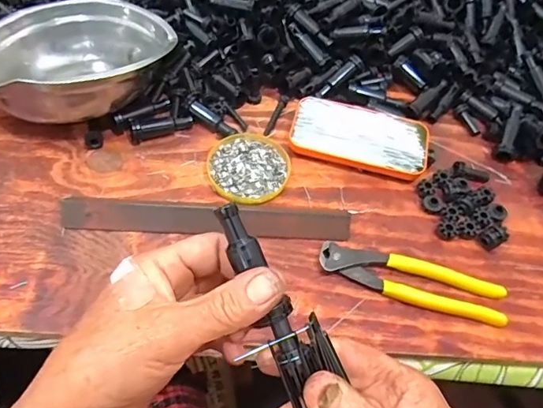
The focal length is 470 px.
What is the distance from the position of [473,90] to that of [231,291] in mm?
450

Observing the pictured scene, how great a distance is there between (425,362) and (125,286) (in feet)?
0.970

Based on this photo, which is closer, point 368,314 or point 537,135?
point 368,314

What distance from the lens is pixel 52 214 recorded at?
0.434 m

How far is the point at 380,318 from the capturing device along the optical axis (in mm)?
412

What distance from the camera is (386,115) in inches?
20.71

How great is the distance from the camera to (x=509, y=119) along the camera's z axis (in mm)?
534

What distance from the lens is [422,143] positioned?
509mm

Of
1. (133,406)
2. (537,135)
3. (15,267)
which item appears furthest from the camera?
(537,135)

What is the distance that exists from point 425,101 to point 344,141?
0.377 ft

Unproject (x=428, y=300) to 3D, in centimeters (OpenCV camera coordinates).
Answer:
(13.8, 8.5, 41.7)

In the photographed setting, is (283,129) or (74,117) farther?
(283,129)

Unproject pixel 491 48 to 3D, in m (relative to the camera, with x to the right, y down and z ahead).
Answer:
(0.278, -0.197, 0.603)

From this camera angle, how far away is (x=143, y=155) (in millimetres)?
485

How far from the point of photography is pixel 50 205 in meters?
0.439

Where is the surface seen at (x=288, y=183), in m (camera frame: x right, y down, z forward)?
(0.018, -0.021, 0.484)

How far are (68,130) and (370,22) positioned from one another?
0.371 m

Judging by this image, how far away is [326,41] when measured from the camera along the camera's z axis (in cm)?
56.8

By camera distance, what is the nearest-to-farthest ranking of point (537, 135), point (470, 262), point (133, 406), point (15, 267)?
point (133, 406)
point (15, 267)
point (470, 262)
point (537, 135)

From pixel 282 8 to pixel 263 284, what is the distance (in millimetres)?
471

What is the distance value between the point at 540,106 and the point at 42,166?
1.826 ft

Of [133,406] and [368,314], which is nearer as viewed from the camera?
[133,406]

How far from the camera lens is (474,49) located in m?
0.595
